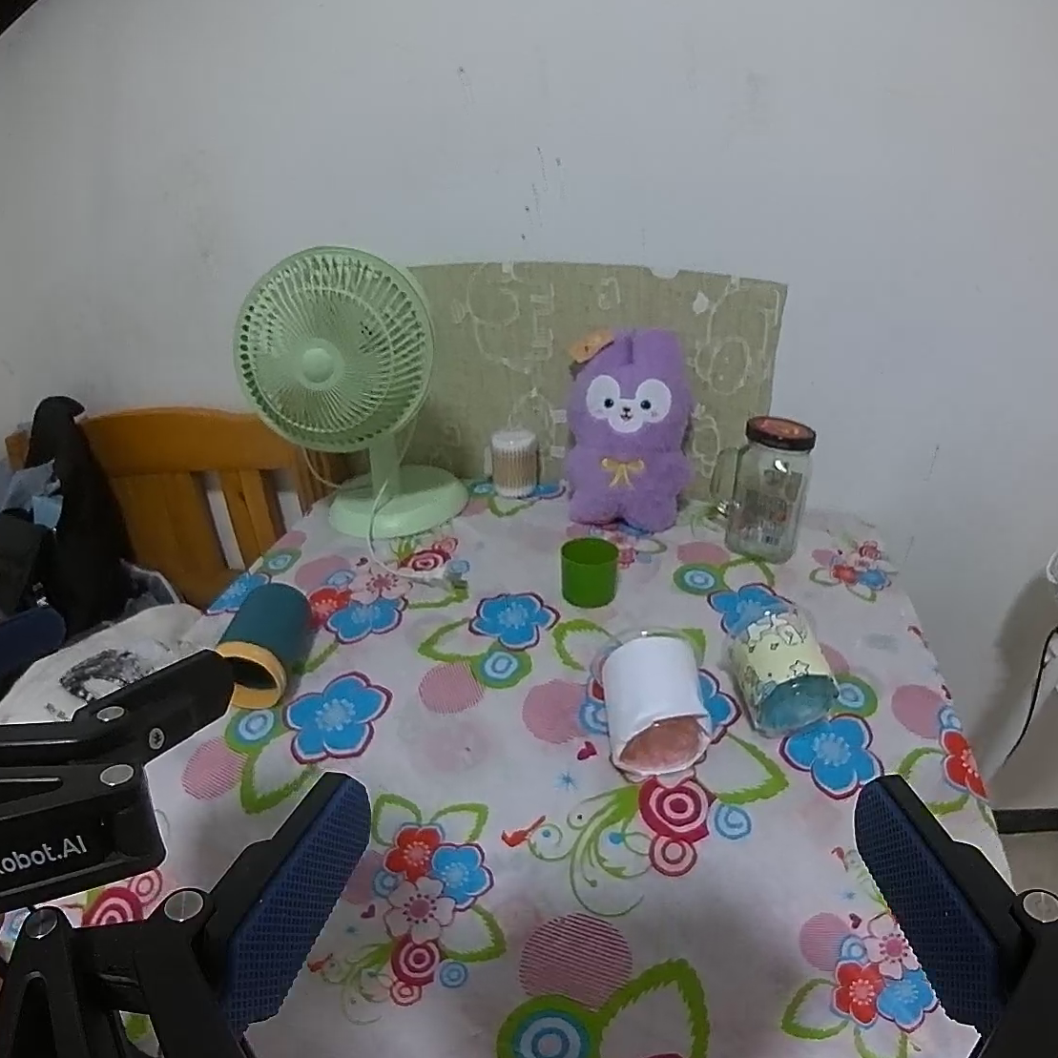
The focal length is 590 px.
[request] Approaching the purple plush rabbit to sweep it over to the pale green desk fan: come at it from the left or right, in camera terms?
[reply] right
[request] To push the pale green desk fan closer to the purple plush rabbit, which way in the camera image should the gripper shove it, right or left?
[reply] right
